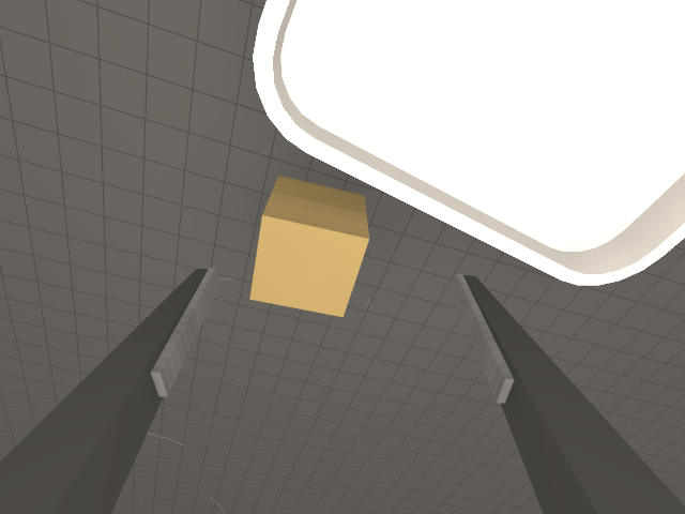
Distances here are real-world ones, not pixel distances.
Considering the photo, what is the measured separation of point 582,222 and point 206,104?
0.135 m

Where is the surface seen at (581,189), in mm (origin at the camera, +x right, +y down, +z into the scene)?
(82, -23, 128)

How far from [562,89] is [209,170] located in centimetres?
11.4

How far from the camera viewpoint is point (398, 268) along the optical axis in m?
0.150

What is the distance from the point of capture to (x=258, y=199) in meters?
0.134

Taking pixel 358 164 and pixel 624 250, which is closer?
pixel 358 164

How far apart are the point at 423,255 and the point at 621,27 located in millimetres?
89

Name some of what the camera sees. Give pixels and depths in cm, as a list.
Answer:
- block (309, 246): 10.8 cm
- tray (497, 117): 11.5 cm

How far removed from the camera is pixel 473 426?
208 mm

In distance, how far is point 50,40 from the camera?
0.107m

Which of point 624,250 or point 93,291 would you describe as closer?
point 624,250

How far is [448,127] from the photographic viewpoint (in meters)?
0.117

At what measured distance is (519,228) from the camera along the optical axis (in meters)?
0.136

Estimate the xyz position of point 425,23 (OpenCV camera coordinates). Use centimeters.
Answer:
(2.3, -6.4, 10.2)

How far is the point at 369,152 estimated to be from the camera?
0.121m

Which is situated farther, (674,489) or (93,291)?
(674,489)

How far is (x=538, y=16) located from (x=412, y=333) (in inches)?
4.84

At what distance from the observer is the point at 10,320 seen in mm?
166
